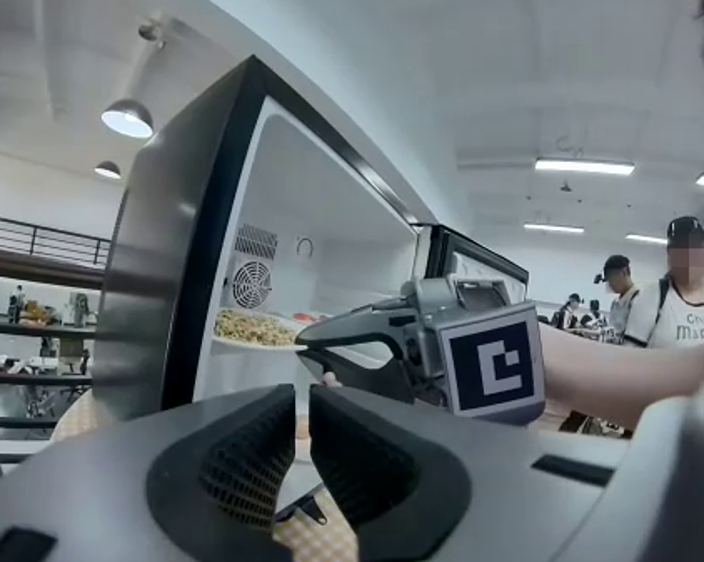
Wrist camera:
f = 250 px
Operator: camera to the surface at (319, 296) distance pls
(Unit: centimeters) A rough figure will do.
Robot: Roughly 55 cm
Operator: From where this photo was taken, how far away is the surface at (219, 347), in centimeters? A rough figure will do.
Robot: Roughly 37 cm
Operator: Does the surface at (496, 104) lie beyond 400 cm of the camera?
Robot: No
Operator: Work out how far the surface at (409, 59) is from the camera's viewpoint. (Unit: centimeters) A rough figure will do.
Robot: Roughly 207 cm
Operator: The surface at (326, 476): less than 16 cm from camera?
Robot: Yes
